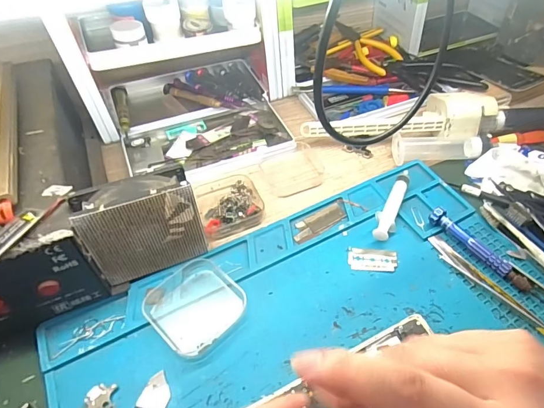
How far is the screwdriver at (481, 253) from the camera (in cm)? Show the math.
Edges: (431, 212), (532, 287)
Actual span across the view ≈ 11.1 cm
Span in the image = √((532 − 431)² + (287 − 212)²) = 126 px
Focal length ≈ 390 px
Distance = focal length × actual span / span in the image = 390 × 11.1 / 126 = 34.4 cm
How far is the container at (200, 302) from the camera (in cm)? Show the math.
Edges: (161, 338), (230, 277)
Actual span across the view ≈ 7.2 cm
Span in the image = √((230 − 161)² + (338 − 277)²) = 92 px
Distance = focal length × actual span / span in the image = 390 × 7.2 / 92 = 30.5 cm
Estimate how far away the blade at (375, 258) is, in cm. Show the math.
Edges: (347, 258), (397, 262)
Actual span across the view ≈ 4.5 cm
Span in the image = √((397 − 347)² + (262 − 258)²) = 50 px
Distance = focal length × actual span / span in the image = 390 × 4.5 / 50 = 35.1 cm
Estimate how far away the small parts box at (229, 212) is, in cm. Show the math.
Edges: (201, 221), (263, 201)
Actual span across the view ≈ 6.3 cm
Span in the image = √((263 − 201)² + (221 − 201)²) = 65 px
Distance = focal length × actual span / span in the image = 390 × 6.3 / 65 = 37.8 cm
